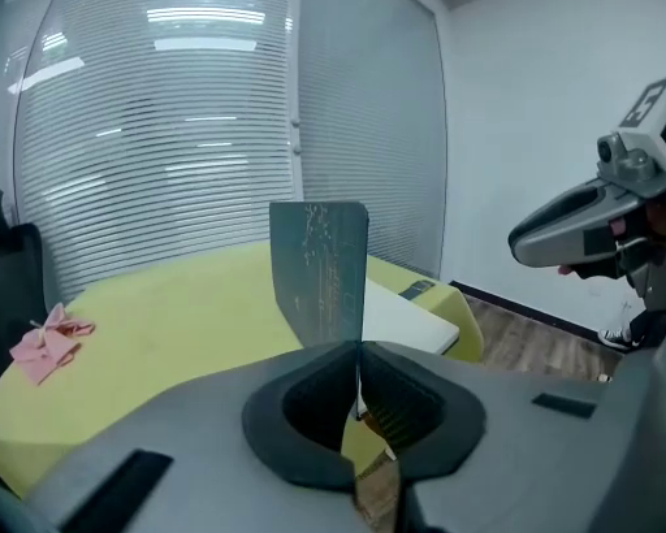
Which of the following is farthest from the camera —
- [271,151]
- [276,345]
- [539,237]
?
[271,151]

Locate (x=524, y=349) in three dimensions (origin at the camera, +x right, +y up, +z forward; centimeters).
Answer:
(115.0, -55.3, 84.5)

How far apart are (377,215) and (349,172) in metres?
0.263

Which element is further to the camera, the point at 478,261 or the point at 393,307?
the point at 478,261

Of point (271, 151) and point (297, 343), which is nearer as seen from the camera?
point (297, 343)

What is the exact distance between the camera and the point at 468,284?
4.604ft

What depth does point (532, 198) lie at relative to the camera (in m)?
0.850

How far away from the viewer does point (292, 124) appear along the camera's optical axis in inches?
23.32

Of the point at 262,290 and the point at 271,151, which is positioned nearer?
the point at 262,290

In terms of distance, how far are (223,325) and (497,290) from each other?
1.728 metres

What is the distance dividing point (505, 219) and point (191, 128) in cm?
175.4

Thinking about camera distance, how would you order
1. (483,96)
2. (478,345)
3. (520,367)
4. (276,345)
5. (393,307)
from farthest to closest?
(483,96)
(520,367)
(478,345)
(393,307)
(276,345)

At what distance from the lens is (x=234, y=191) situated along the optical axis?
58.8 cm

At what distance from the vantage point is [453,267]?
4.751 ft

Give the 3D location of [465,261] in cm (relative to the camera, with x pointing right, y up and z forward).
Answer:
(105.9, 1.7, 137.5)

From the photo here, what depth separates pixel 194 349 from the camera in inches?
8.23

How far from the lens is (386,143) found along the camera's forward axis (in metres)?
0.824

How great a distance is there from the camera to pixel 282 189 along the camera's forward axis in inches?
26.19

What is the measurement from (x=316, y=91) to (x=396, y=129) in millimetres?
453

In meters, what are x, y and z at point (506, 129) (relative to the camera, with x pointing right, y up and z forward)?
(1.152, 0.905, 0.819)

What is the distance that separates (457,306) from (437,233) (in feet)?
3.805

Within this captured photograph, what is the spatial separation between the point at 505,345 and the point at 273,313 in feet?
4.532

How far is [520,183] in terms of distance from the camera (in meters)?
0.882
